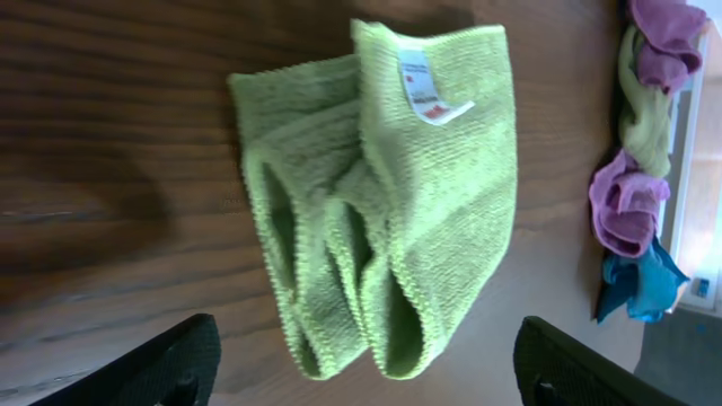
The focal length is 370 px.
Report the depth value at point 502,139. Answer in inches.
7.3 in
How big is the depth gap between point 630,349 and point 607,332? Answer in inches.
6.1 in
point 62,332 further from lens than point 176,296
No
